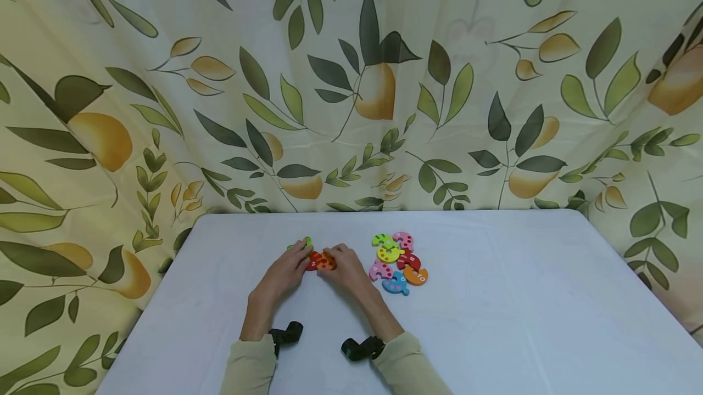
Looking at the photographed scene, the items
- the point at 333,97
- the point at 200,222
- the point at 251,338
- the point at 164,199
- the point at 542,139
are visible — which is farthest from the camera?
the point at 200,222

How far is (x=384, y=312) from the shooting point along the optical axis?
0.447 meters

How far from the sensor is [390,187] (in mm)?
627

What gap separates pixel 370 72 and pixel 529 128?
0.334m

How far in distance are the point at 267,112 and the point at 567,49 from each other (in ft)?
1.652

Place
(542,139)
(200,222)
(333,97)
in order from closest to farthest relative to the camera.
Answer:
(333,97) → (542,139) → (200,222)

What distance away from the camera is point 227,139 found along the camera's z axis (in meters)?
0.556

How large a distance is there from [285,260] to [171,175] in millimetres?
352

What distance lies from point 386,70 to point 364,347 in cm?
52.3

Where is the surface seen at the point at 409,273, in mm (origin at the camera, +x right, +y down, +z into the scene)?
(144, 176, 549)

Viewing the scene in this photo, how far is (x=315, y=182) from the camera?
2.083 ft

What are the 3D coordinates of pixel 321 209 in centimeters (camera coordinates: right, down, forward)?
(-5.0, 3.6, 71.1)

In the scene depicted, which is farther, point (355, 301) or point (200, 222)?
point (200, 222)

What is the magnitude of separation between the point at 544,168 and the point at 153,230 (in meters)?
0.847

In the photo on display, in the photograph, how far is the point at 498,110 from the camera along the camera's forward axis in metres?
0.473

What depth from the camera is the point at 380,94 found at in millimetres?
491

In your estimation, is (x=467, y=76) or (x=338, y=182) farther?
(x=338, y=182)

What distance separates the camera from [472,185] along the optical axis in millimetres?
630

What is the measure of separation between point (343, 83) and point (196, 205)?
1.702 ft

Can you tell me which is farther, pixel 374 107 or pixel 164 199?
pixel 164 199

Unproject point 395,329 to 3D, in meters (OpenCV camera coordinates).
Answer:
(0.090, 0.237, 0.427)

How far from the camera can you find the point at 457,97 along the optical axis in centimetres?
47.3

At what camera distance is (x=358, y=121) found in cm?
51.3
